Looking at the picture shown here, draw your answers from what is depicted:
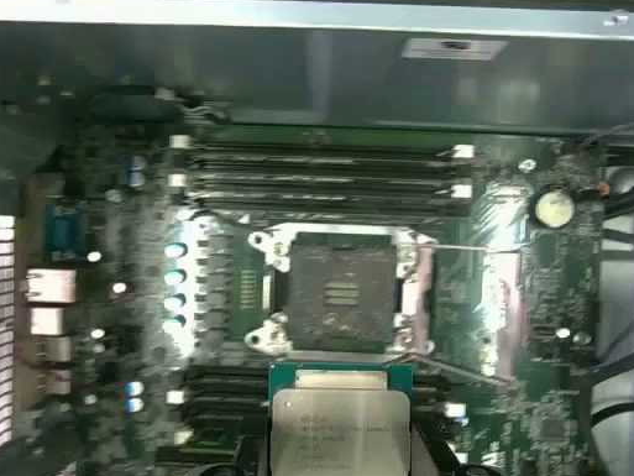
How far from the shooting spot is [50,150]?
30.4cm

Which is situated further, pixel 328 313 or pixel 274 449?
pixel 328 313

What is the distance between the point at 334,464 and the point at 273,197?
0.185 meters

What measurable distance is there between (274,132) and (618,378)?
261mm

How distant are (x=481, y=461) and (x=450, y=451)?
0.675 ft

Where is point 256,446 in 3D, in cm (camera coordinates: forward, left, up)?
(12.6, 1.6, -5.5)

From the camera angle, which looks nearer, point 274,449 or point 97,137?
point 274,449

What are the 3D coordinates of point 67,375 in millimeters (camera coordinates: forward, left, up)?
(308, 160, -88)

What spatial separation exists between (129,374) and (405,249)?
0.191 metres

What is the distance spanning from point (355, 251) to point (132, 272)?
14.0 centimetres

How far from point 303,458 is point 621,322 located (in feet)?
0.811

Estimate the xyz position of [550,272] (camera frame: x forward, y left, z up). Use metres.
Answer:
(0.298, -0.143, -0.021)

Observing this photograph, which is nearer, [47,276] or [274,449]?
[274,449]

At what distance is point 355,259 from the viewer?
29.8 centimetres

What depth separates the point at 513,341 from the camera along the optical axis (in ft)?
0.980

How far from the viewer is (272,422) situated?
0.144 metres

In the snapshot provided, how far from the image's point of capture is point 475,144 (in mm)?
298

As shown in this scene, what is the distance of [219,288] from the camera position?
0.993 ft

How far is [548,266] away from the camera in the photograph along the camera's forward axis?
298 mm

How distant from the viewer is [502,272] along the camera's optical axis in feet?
0.979

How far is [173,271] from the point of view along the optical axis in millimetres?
304
